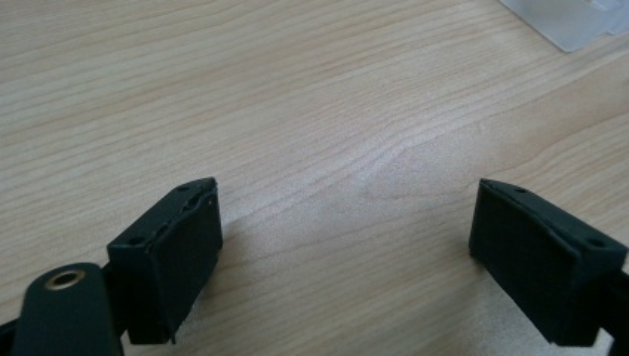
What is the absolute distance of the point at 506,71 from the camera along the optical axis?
139mm

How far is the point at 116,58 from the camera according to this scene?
142 millimetres

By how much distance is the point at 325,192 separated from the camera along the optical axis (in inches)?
4.41

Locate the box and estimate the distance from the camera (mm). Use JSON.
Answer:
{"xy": [567, 22], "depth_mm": 145}

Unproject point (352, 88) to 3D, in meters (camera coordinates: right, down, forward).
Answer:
(0.016, -0.038, 0.134)

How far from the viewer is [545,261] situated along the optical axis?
0.065 m

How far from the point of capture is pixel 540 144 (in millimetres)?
121

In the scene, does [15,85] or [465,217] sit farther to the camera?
[15,85]

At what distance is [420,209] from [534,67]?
9.1cm

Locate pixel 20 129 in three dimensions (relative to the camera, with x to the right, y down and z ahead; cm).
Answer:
(-11.4, -1.9, 12.4)

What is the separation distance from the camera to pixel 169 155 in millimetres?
119

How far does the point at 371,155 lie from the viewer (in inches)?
4.69

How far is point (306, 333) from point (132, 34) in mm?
150

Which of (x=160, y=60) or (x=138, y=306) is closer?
(x=138, y=306)

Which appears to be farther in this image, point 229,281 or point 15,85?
point 15,85

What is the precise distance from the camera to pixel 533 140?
0.401ft

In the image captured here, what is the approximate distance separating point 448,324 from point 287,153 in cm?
7.6

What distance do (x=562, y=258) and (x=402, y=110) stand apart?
3.20 inches
